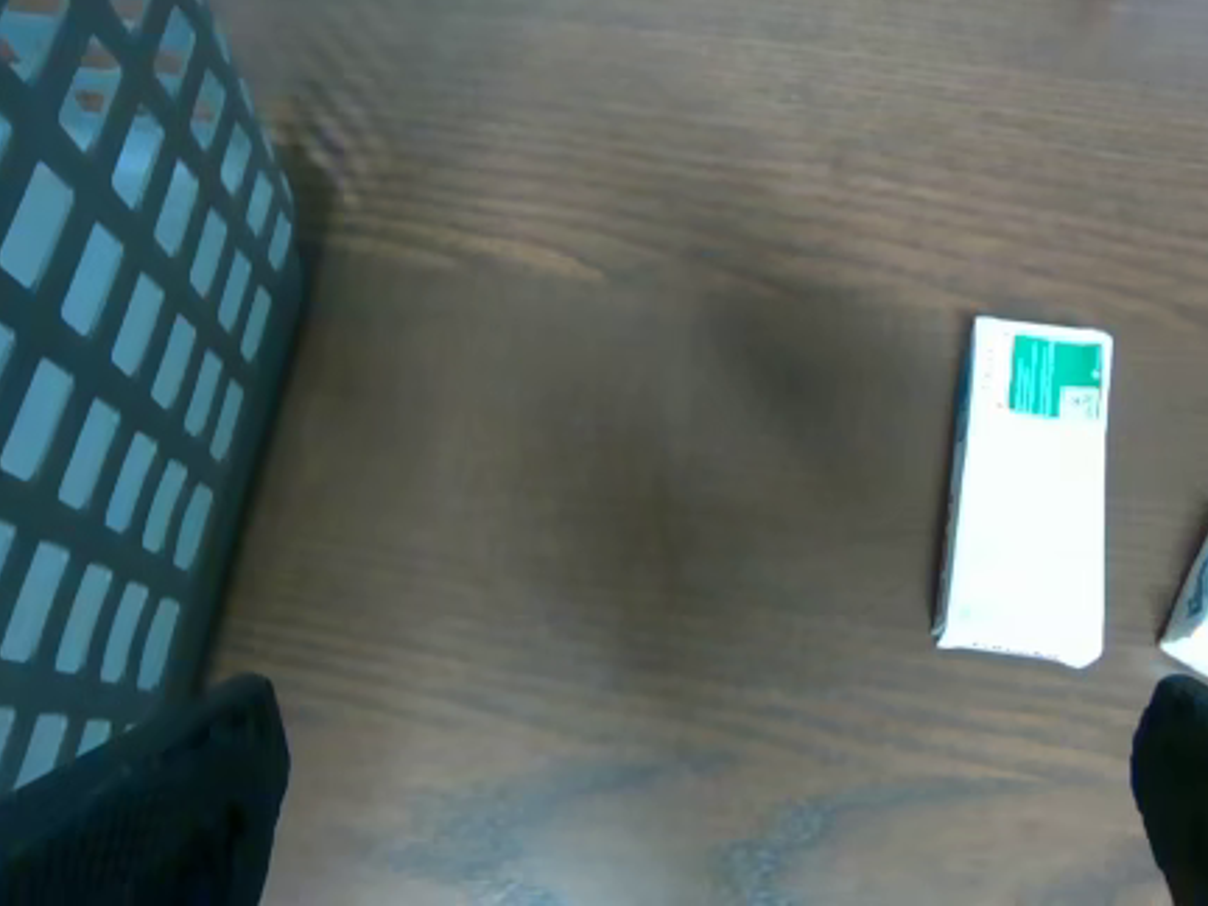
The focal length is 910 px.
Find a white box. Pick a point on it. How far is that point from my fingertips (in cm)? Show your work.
Where the fingertips would meet: pixel (699, 725), depth ~ 9.5 cm
White box: pixel (1022, 588), depth ~ 30.4 cm
Forward = object depth - fingertip depth = 30.4 - 9.5 = 20.9 cm
Right of the fingertips ~ 10.6 cm
Down from the fingertips ~ 2.8 cm
Straight-line distance = sqrt(forward**2 + right**2 + down**2) = sqrt(20.9**2 + 10.6**2 + 2.8**2) = 23.6 cm
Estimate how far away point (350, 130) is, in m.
0.404
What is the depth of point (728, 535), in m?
0.335
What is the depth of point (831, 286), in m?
0.377
